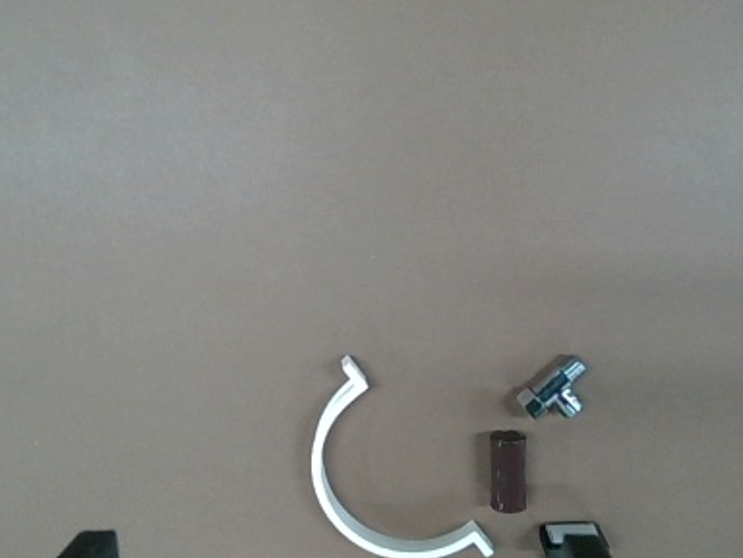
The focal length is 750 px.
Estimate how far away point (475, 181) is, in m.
0.59
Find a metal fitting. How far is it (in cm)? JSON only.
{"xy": [550, 392], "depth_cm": 59.7}
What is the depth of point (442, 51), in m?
0.58
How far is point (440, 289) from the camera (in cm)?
60.4
